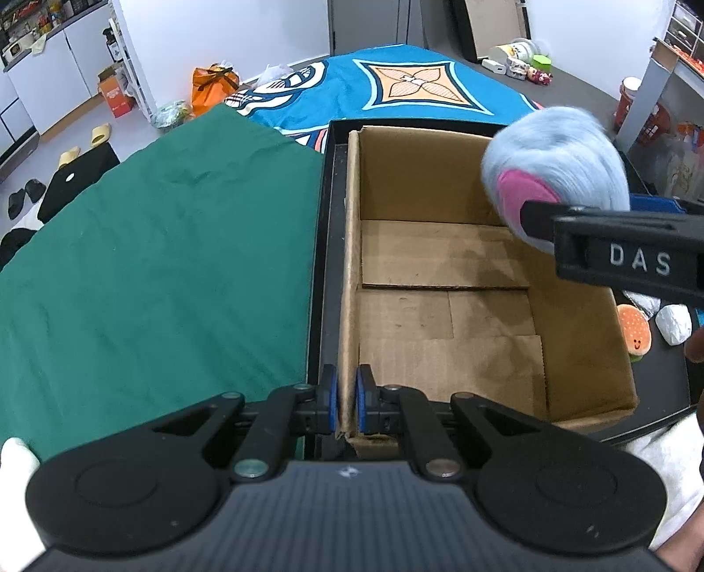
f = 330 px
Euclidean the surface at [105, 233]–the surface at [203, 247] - 6.1 in.
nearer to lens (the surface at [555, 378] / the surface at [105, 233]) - The surface at [555, 378].
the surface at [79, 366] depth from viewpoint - 9.2 in.
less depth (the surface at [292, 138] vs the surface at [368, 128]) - The surface at [368, 128].
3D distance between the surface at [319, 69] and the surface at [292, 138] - 8.3 in.
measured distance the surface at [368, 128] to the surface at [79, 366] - 13.1 in.
